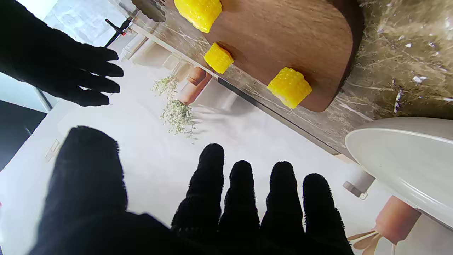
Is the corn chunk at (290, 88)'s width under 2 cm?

No.

